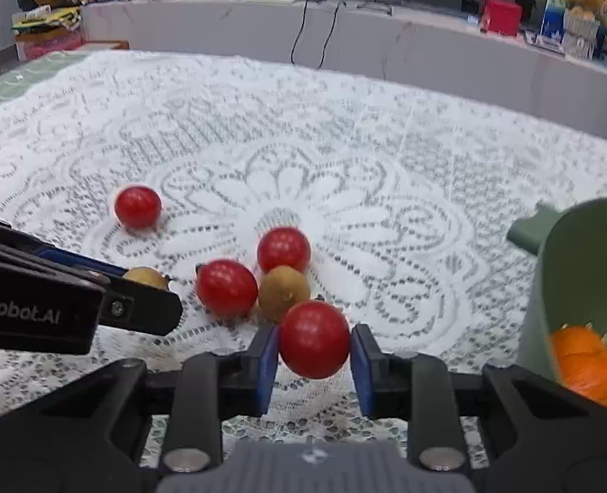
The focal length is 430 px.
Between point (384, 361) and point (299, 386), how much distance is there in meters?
0.096

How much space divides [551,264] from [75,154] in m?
0.374

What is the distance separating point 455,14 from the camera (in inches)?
56.97

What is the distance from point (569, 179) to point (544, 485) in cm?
38.5

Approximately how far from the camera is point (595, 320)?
0.208 meters

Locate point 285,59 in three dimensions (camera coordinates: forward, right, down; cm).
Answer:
(155.2, -7.1, -70.8)

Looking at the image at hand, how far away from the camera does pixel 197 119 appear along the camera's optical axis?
0.406m

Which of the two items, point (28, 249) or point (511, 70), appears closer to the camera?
point (28, 249)

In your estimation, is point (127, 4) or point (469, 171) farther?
point (127, 4)

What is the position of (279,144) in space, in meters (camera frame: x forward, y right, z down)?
(0.368, -0.021, -0.087)

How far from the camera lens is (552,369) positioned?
0.352ft

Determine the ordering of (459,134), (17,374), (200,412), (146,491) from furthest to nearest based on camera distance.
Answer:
(459,134) → (17,374) → (200,412) → (146,491)

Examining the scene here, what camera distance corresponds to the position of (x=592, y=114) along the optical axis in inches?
48.90

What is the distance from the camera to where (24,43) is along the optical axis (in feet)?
5.600

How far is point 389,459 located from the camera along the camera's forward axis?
0.054m

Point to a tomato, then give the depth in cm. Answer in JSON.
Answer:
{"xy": [314, 339], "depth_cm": 14.3}

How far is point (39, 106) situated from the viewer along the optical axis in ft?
1.463

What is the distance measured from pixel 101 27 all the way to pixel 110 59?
60.10 inches
